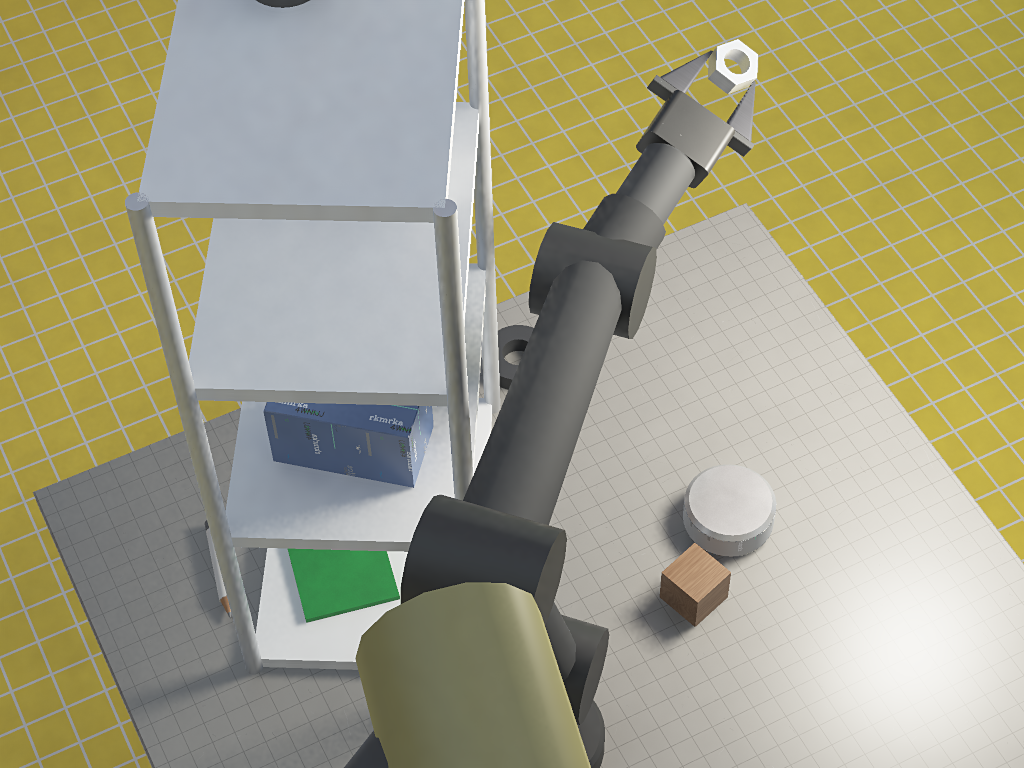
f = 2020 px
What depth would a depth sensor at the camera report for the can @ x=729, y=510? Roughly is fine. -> About 1.9 m.
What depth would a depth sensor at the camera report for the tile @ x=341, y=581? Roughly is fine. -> Its depth is about 1.8 m.
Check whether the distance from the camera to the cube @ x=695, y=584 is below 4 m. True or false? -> True.
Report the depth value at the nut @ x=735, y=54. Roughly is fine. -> It's roughly 1.8 m from the lens.
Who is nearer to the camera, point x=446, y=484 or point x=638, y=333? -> Point x=446, y=484, by the look of it.
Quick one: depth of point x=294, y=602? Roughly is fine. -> Roughly 1.8 m.
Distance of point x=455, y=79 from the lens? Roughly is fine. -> About 1.4 m from the camera.
